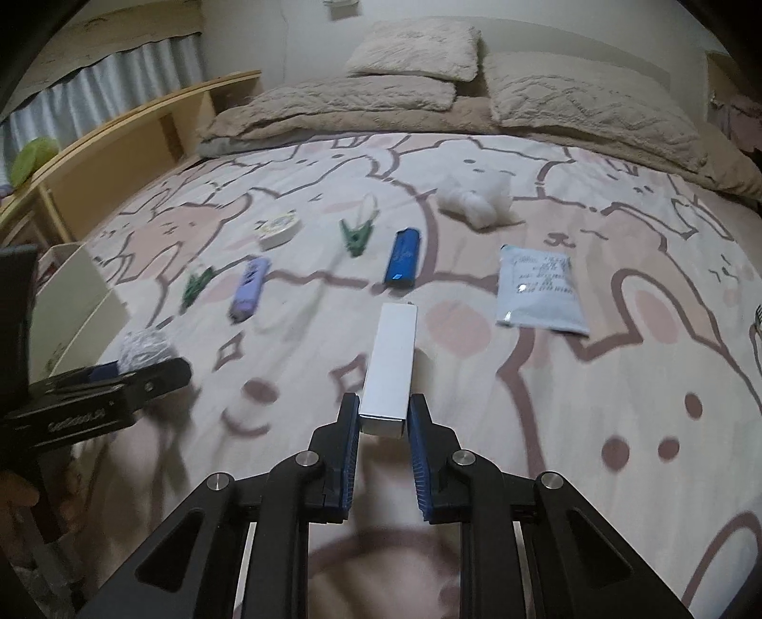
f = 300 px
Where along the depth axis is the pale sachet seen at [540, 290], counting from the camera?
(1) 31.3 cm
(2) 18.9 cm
2
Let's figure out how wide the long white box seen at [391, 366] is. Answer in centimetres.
1.9 cm.
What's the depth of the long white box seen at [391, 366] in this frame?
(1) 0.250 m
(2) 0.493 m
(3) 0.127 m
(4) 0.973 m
3
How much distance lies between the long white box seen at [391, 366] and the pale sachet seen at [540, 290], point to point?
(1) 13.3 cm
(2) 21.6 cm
1
